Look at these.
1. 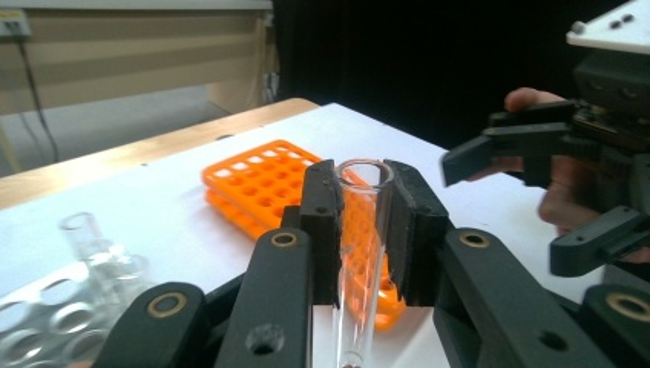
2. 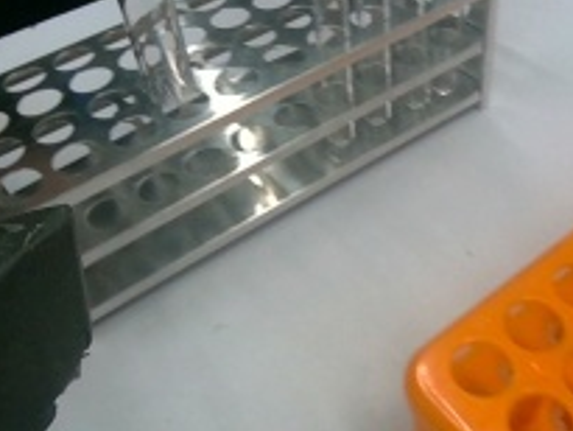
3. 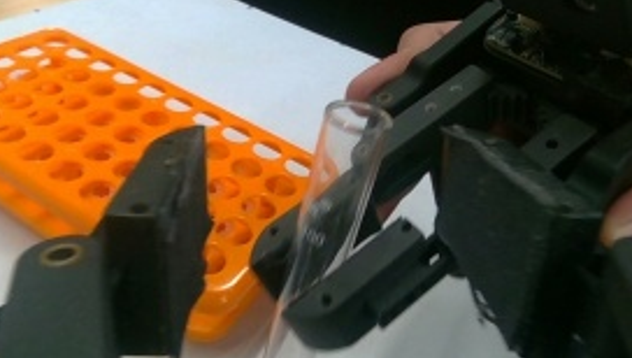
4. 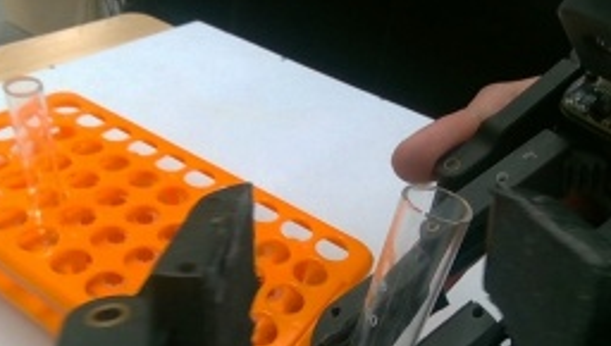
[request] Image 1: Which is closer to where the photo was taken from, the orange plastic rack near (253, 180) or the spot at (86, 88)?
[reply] the orange plastic rack near (253, 180)
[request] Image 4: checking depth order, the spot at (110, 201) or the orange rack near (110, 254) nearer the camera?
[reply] the orange rack near (110, 254)
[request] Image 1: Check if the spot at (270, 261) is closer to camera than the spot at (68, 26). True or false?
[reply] true
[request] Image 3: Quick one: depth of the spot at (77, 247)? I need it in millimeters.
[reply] 71 mm
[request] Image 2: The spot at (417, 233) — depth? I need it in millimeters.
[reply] 276 mm
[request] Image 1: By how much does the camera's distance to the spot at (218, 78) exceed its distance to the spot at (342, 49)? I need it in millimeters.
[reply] 325 mm
